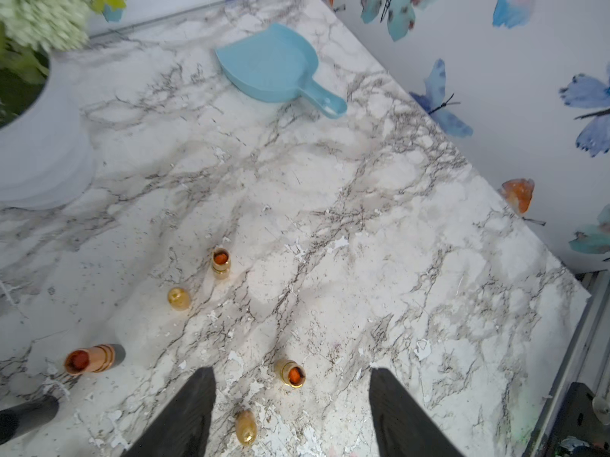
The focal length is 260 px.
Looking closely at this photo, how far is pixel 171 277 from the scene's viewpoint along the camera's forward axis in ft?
0.84

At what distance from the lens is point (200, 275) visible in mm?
267

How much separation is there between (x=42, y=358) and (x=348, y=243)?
0.32 m

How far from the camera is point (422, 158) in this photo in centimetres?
42.4

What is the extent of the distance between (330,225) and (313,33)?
0.33 meters

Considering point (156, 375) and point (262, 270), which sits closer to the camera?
point (156, 375)

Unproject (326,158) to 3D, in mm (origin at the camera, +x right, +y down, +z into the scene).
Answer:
(29, -91, 367)

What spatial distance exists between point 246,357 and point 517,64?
0.54 m

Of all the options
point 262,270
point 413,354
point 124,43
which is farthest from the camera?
point 124,43

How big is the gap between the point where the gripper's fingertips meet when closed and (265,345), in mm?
184

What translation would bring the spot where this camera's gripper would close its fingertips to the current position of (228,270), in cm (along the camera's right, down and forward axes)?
(-7.3, -1.1, 16.2)

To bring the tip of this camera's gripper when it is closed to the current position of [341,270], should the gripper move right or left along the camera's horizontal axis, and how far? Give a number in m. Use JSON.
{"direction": "right", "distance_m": 0.049}

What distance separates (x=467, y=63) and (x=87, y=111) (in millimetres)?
567

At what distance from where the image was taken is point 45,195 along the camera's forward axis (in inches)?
8.61

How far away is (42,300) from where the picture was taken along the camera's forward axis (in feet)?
0.72

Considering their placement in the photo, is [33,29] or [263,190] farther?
[263,190]

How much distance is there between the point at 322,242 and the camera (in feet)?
1.06

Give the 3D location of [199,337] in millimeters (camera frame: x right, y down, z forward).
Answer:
(-106, 102, 248)

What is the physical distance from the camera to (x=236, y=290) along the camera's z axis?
0.27 meters

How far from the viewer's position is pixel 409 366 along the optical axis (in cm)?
30.3

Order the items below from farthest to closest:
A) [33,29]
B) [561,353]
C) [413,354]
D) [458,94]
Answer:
[458,94], [561,353], [413,354], [33,29]

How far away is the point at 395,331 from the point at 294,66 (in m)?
0.37

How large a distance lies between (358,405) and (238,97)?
0.39 m

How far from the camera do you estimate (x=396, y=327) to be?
0.32m

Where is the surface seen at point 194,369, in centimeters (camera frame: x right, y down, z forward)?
(-10.6, 12.7, 23.8)

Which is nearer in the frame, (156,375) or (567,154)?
(156,375)

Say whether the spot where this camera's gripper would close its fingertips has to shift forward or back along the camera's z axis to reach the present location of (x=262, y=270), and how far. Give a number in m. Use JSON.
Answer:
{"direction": "forward", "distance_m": 0.194}
